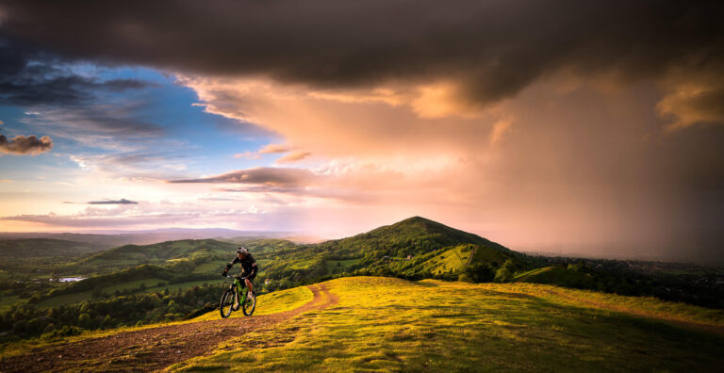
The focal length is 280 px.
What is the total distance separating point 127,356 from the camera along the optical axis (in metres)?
11.9

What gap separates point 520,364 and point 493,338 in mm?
4033

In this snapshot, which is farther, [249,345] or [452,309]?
[452,309]

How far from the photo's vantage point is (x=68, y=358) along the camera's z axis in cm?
1229

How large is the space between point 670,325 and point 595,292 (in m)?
21.9

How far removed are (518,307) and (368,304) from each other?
15.5 metres

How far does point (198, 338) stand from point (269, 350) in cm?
580

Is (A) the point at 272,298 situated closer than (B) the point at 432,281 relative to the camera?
Yes

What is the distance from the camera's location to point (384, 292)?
47.6 m

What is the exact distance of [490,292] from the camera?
41.0 m

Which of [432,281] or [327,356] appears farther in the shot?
[432,281]

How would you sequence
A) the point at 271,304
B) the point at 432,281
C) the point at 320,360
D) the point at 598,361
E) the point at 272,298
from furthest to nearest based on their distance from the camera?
the point at 432,281 > the point at 272,298 > the point at 271,304 > the point at 598,361 > the point at 320,360

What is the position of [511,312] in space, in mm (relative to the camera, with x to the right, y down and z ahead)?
(13597, 11452, 25125)

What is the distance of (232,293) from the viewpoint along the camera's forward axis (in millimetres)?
22453

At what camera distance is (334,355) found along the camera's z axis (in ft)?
41.2

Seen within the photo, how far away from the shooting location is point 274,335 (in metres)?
15.8

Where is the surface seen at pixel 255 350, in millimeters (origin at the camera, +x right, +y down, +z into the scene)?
(-4862, 7475, 12547)

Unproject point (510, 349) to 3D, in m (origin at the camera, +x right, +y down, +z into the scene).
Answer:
(7.95, 8.76, 14.78)

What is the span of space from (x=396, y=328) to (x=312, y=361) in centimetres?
809

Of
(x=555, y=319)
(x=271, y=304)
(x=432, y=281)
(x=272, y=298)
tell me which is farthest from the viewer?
(x=432, y=281)

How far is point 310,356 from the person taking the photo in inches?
476

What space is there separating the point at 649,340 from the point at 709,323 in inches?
489

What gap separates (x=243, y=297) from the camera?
22.1 m
